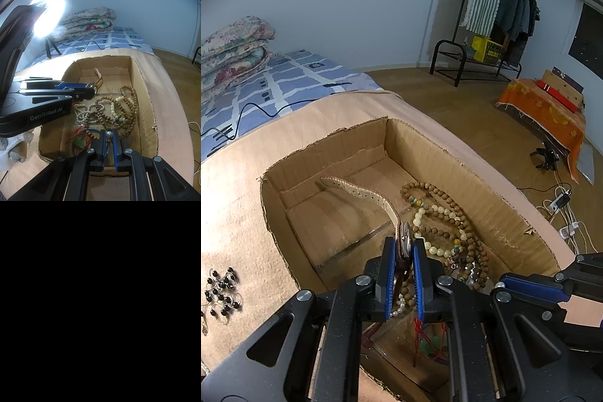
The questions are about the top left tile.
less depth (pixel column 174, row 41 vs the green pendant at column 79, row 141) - The green pendant at column 79, row 141.
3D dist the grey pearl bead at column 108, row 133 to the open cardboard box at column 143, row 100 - 9.2 cm.
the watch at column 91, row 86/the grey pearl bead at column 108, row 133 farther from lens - The watch.
